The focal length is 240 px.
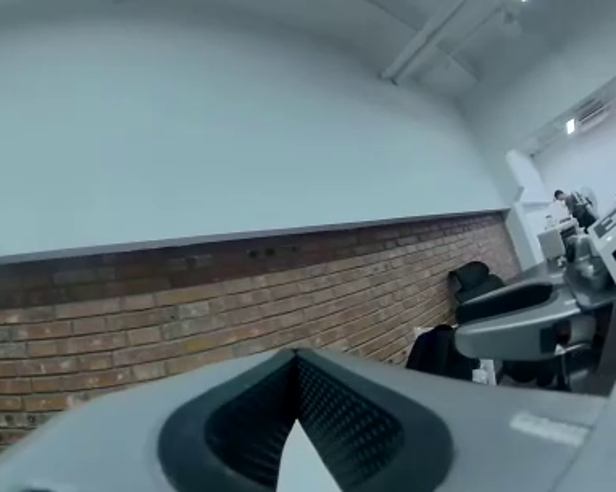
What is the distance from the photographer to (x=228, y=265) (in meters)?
0.902

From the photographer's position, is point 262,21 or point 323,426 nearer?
point 323,426

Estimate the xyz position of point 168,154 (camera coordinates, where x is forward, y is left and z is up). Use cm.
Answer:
(76.8, 50.6, 33.6)

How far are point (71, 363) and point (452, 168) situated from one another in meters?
2.619

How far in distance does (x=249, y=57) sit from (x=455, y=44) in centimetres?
233.2

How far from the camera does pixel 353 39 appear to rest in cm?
170.9

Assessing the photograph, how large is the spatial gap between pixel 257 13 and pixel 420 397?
2.152 metres

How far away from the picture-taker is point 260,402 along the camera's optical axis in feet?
0.274

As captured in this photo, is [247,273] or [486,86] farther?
[486,86]

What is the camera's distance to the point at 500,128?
2.433m

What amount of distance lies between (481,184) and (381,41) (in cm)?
167.3

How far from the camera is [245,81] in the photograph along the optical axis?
3.476 feet

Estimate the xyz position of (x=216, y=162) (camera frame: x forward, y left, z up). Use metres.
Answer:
(0.857, 0.345, 0.321)

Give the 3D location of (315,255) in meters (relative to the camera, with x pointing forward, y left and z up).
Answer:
(1.108, -0.034, -0.044)

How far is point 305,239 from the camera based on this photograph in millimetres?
1107

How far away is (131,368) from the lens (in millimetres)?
632

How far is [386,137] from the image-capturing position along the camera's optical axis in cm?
149.6

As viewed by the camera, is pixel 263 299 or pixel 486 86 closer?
pixel 263 299

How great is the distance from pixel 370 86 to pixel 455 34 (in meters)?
1.383

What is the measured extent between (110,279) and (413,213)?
1.484 m

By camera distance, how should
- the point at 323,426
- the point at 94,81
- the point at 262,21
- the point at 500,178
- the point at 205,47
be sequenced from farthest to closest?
the point at 500,178, the point at 262,21, the point at 205,47, the point at 94,81, the point at 323,426

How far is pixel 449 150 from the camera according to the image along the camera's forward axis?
1.989 meters

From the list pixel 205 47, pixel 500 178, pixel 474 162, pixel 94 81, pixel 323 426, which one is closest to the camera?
pixel 323 426
